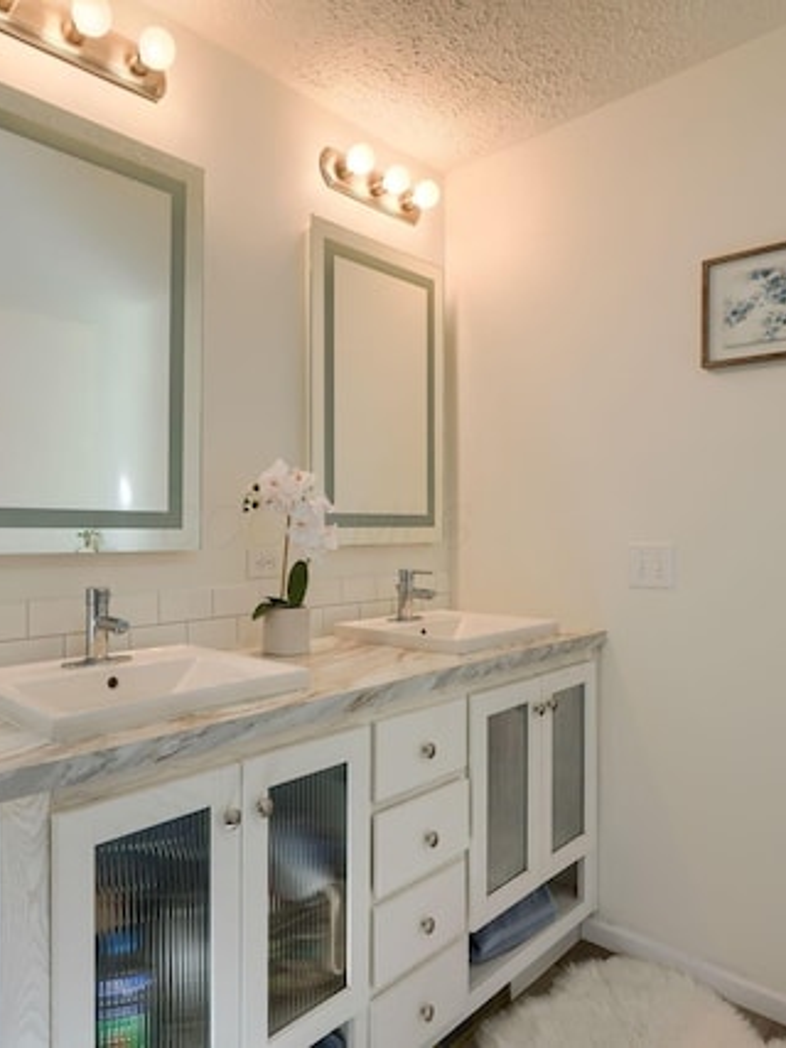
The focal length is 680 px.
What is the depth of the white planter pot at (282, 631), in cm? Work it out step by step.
Edge pixels: (285, 605), (285, 657)
True size ≈ 12.4 cm
Apparent size = 657 - 605 = 52 px
Depth = focal length · true size / apparent size = 680 · 12.4 / 52 = 162.2 cm
